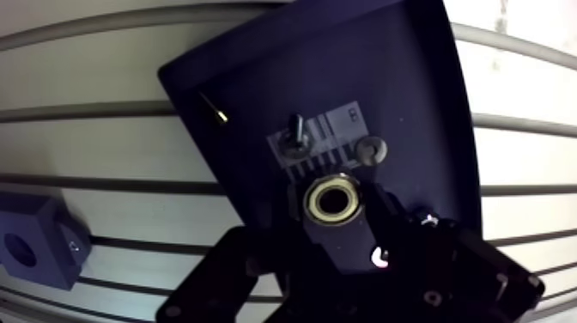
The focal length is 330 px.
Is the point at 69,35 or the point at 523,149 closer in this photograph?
the point at 69,35

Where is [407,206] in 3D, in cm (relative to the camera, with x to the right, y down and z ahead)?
(8.0, 2.6, 19.0)

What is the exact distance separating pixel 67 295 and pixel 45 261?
0.265 feet

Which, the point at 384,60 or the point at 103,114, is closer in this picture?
the point at 384,60

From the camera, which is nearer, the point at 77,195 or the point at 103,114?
the point at 103,114

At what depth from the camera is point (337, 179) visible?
17.4 centimetres

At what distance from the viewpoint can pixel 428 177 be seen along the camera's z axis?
0.181 meters

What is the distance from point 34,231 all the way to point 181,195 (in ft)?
0.379

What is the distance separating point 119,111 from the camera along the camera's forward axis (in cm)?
17.5

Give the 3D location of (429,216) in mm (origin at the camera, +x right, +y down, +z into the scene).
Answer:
(94, 31, 184)

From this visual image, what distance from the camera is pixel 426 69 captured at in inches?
5.90

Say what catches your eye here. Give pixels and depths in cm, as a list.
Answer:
- bench (112, 129): 17.5 cm
- bearing (333, 198): 18.0 cm
- grey label (335, 124): 16.6 cm
- dark tray (257, 76): 15.5 cm
- housing (31, 250): 20.1 cm
- small screw (296, 133): 16.2 cm

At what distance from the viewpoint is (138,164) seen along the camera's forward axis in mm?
185

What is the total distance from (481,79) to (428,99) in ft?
0.131

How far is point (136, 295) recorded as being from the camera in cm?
24.3

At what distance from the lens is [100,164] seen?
0.608ft

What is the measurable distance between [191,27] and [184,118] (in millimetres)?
49

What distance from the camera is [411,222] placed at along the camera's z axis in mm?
132
